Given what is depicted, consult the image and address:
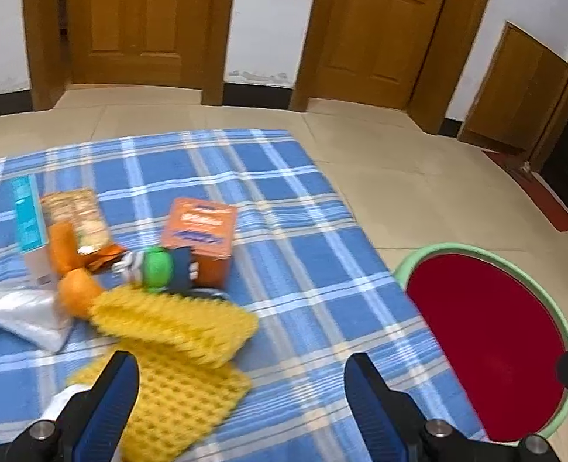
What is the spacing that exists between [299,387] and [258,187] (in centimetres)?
20.1

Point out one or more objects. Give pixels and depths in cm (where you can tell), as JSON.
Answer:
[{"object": "teal box", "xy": [28, 216], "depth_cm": 19.9}, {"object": "orange box", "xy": [200, 233], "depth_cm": 22.6}, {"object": "clear plastic bag", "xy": [16, 312]}, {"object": "snack packet", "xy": [75, 216]}]

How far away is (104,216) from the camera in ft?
0.92

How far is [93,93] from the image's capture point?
1667 mm

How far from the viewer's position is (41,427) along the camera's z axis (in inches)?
2.40

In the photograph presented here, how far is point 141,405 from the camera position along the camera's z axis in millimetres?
168

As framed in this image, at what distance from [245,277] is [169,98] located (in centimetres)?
171.9

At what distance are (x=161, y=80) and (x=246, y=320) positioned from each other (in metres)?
1.94

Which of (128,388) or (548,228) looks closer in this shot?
(128,388)

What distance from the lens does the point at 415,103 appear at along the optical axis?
85.41 inches

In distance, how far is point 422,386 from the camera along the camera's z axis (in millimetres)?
222

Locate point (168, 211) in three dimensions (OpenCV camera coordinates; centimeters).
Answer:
(-9.9, -1.8, 29.9)

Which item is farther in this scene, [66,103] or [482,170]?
[482,170]

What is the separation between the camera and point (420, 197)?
1507 millimetres

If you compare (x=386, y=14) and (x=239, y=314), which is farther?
(x=386, y=14)

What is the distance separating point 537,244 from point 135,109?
6.972 feet

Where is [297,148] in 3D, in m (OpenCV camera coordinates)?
(0.017, -0.098, 0.422)

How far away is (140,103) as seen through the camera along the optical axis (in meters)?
1.63
